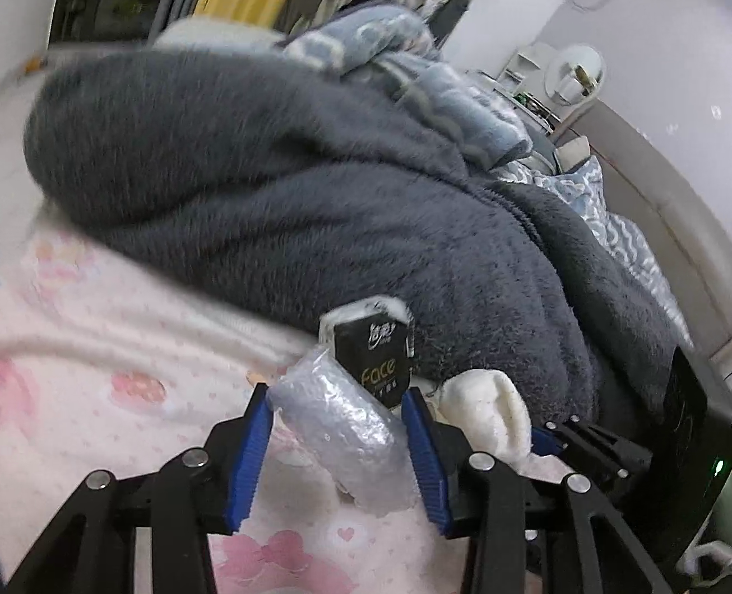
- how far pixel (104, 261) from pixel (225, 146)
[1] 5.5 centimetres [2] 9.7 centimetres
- 2
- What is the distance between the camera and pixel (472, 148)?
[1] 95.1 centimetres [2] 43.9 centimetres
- 2
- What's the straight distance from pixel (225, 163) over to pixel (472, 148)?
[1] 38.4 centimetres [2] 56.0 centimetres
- 1
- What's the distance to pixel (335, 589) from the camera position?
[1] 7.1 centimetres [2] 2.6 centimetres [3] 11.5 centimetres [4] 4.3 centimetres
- 3
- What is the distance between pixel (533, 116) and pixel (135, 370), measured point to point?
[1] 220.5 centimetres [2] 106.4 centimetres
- 1
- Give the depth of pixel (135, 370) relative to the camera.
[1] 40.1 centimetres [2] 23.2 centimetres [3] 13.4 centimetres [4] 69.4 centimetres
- 3
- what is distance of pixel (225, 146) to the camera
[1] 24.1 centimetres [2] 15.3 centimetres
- 2
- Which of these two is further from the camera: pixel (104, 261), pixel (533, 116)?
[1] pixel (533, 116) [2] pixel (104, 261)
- 1
